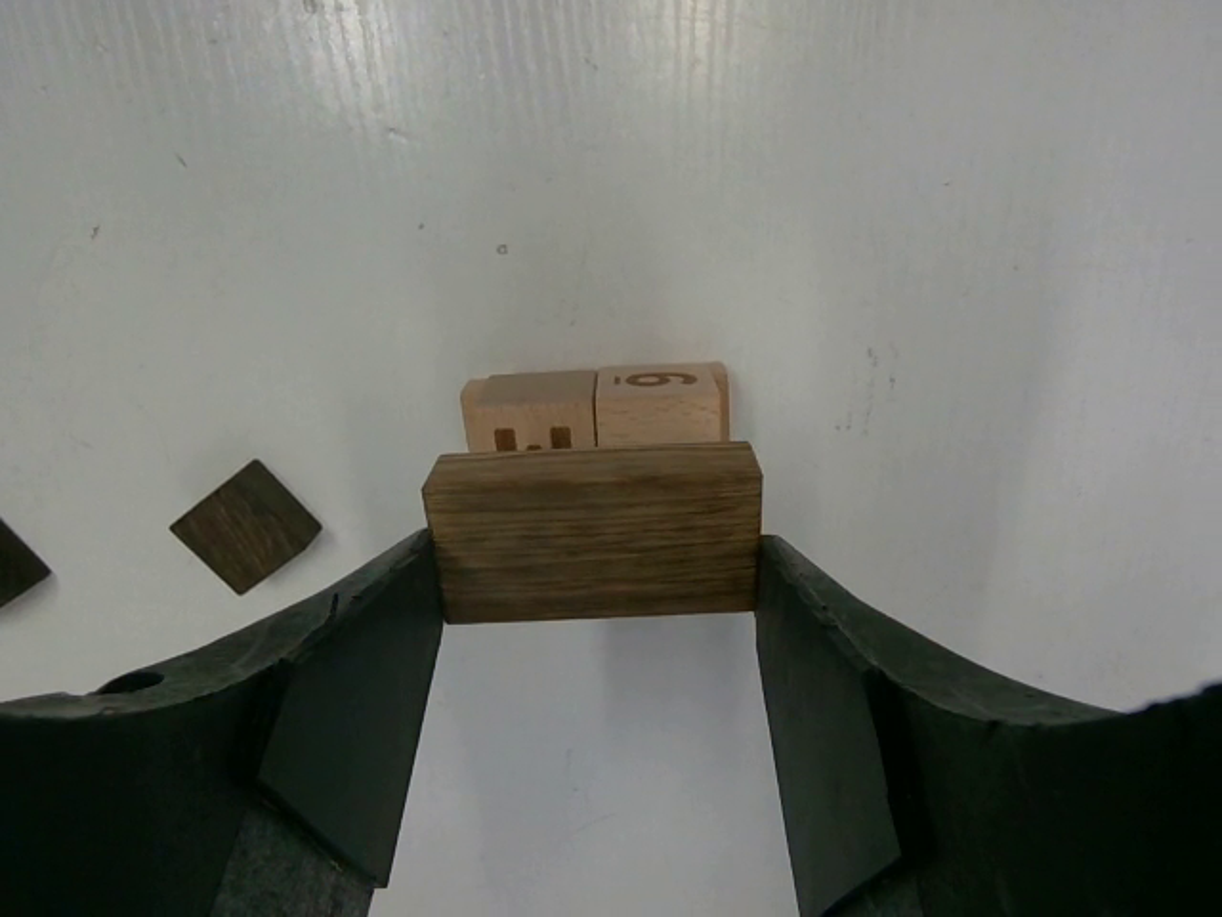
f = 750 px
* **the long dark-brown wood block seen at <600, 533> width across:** 0.03 m
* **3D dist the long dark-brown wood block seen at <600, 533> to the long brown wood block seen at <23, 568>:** 0.22 m
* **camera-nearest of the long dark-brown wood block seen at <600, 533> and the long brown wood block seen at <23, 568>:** the long dark-brown wood block
